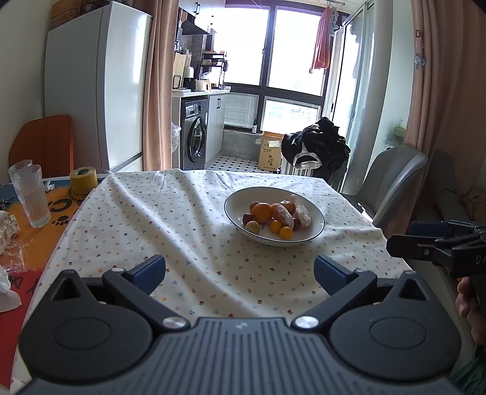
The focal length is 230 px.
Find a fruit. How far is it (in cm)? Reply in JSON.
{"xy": [275, 216], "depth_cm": 46.2}
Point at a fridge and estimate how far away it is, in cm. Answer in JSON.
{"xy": [100, 88], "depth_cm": 79.9}
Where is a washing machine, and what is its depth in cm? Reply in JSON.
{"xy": [194, 138], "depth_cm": 200.4}
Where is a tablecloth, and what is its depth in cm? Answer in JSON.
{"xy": [182, 230], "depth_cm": 43.3}
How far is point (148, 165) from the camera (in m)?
1.338
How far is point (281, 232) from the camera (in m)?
0.429
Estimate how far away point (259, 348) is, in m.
0.049
